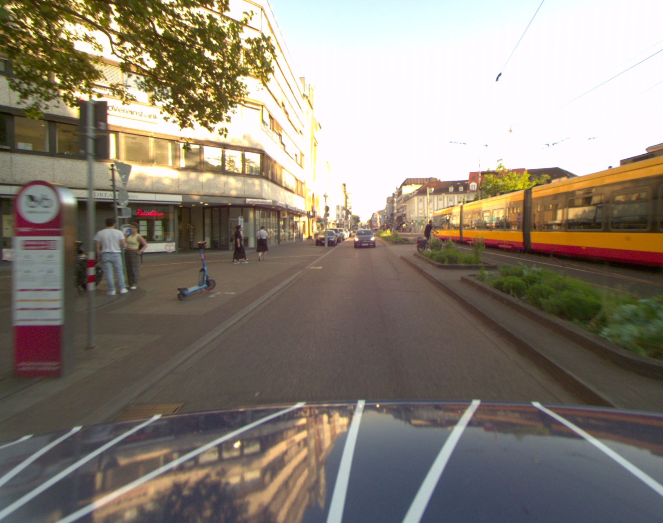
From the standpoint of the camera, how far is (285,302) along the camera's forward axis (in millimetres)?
8101

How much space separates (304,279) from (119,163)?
13382 millimetres

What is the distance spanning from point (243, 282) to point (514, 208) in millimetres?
14042

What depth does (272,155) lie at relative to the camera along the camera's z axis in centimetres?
2566

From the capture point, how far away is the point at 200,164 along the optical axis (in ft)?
84.3

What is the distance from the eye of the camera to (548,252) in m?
13.8

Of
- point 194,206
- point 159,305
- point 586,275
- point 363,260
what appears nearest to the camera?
point 159,305

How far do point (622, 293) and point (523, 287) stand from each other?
10.2 feet

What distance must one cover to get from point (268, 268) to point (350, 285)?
5824mm

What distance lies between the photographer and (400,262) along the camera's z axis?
15889 millimetres

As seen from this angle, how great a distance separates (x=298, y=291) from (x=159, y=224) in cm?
1459

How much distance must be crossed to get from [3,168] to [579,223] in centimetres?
2374

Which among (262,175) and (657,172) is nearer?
(657,172)

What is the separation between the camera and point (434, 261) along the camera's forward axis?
1229 cm

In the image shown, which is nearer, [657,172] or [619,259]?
[657,172]

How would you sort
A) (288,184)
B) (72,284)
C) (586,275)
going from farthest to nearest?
(288,184) > (586,275) > (72,284)

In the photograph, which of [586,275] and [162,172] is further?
[162,172]

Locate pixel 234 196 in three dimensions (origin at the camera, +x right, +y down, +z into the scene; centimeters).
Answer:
(-611, -420, 2214)

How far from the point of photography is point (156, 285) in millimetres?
10504

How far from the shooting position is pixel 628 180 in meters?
9.25

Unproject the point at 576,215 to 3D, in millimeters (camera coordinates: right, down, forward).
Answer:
(9167, -1711, 11793)

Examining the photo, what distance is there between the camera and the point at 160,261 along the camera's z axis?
1796 centimetres

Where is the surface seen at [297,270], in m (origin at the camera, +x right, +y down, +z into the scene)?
(-1.32, 0.33, 14.34)
